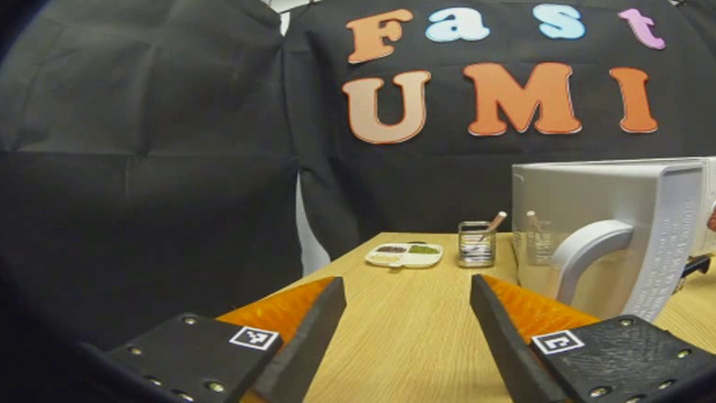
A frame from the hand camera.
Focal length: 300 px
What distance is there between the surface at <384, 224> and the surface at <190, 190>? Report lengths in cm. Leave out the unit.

68.8

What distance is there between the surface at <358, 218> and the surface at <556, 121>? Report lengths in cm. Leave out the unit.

83.4

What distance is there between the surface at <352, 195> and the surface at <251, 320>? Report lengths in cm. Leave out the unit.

105.1

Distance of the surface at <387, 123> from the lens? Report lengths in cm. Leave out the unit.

100.7

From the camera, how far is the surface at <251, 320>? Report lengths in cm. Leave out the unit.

10.4

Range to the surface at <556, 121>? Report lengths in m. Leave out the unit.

0.721

